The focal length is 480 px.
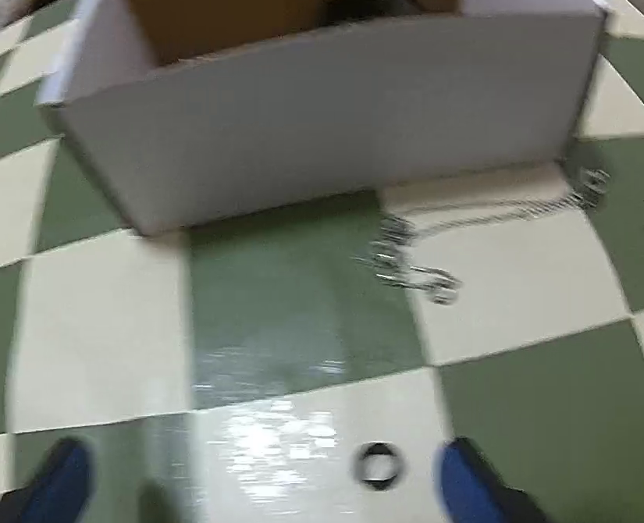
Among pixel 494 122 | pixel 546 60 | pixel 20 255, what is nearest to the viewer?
pixel 546 60

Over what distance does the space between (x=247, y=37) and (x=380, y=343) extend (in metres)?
0.17

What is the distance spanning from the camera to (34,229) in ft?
0.62

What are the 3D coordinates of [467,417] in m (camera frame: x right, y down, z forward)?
(0.044, 0.044, 0.131)

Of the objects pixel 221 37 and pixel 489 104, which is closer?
pixel 489 104

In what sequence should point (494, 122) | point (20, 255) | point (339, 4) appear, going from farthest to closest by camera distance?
1. point (339, 4)
2. point (20, 255)
3. point (494, 122)

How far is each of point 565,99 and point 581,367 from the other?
9.1cm

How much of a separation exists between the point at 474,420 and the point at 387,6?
6.76 inches

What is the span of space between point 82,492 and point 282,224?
113mm

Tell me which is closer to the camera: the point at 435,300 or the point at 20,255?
the point at 435,300

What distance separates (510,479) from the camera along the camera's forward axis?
0.391ft

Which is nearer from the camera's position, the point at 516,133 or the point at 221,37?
the point at 516,133

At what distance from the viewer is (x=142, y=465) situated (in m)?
0.13

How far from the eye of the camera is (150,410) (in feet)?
0.46

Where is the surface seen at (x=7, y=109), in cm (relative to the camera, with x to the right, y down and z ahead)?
(-20.0, -10.5, 25.2)

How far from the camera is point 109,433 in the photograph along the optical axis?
5.42 inches

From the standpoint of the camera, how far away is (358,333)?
148mm

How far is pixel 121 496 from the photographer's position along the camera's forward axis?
126 millimetres

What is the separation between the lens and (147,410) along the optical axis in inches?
5.55

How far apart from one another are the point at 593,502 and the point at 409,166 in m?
0.13

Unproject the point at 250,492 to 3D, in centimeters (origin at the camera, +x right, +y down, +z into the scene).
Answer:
(-1.9, 6.6, 12.5)

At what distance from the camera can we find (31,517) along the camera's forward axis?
0.219 ft

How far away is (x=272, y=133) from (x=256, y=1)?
0.376ft
